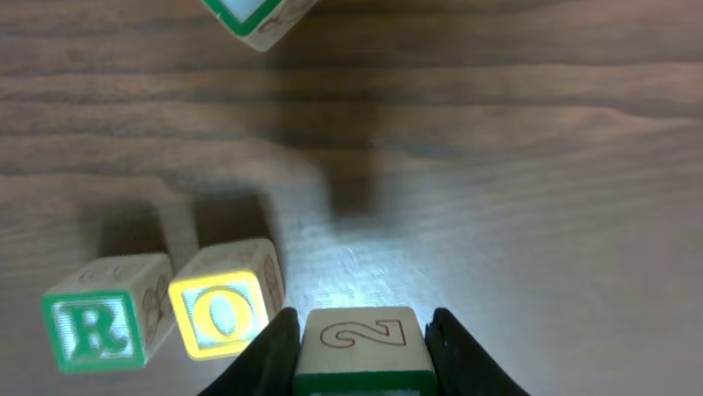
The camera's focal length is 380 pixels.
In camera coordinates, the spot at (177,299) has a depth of 125 mm.
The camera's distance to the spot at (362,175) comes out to 147 mm.
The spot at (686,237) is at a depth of 157 mm.
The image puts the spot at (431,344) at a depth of 87 mm.
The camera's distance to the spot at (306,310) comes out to 161 mm.
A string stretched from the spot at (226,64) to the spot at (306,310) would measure 102 mm.
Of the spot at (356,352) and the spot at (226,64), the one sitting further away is the spot at (226,64).
